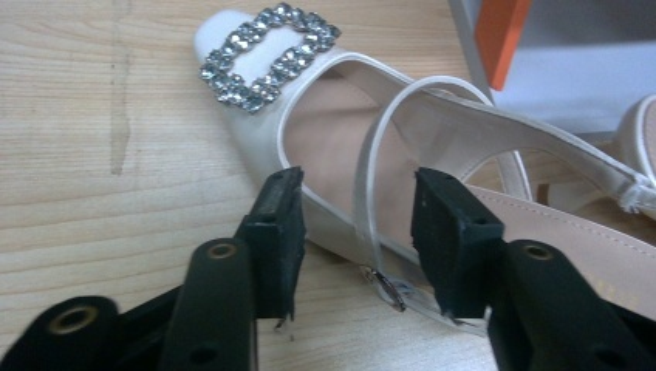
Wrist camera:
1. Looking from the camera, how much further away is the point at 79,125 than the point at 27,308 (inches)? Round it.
approx. 1 in
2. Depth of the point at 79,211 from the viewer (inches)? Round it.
approx. 6 in
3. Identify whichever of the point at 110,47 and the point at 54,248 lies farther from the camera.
the point at 110,47
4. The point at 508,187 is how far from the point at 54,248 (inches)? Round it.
approx. 9 in
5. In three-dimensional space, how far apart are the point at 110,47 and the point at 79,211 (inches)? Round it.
approx. 4 in
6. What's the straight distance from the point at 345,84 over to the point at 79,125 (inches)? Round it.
approx. 6 in
